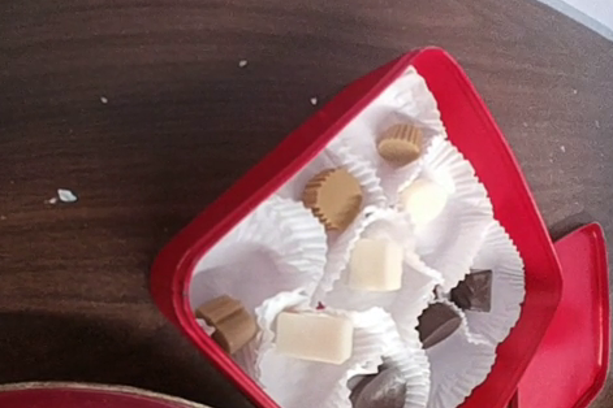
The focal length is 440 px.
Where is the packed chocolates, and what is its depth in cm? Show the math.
Pixel: (378, 264)
Opposite edges: (374, 238), (374, 291)
Size in the image = 291 - 238 = 53 px
Actual size: about 2.7 cm
Depth = focal length * actual size / size in the image = 440 * 2.7 / 53 = 22.4 cm
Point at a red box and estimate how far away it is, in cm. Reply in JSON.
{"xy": [273, 172], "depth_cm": 16.6}
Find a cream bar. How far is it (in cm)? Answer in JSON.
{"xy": [313, 333], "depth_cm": 19.4}
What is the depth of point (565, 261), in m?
0.326
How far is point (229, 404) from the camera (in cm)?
20.9
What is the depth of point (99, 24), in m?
0.190
